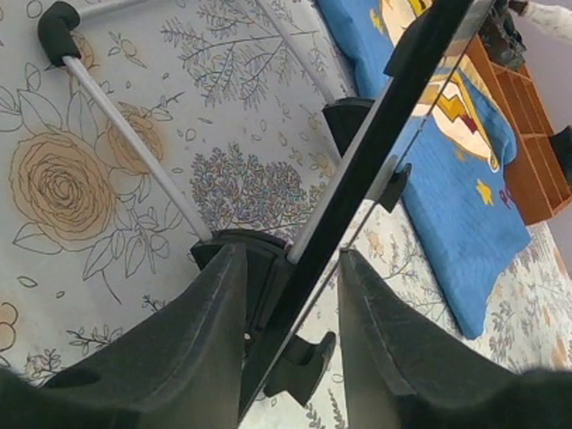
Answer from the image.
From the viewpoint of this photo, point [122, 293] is 206mm away.
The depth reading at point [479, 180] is 538mm.
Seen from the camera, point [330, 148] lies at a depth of 367mm.
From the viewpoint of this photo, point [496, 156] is 597mm away.
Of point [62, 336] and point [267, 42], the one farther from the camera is point [267, 42].
